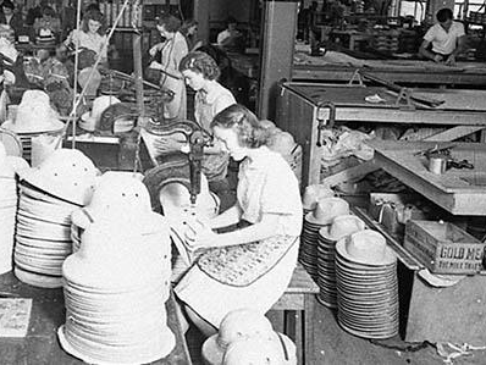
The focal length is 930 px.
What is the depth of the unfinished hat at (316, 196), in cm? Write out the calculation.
Edges: (303, 207), (332, 189)
Real size ~ 19.8 cm
Size in the image = sqrt((332 - 303)**2 + (207 - 189)**2) = 34 px
Distance = focal length * real size / size in the image = 930 * 19.8 / 34 = 541.6 cm
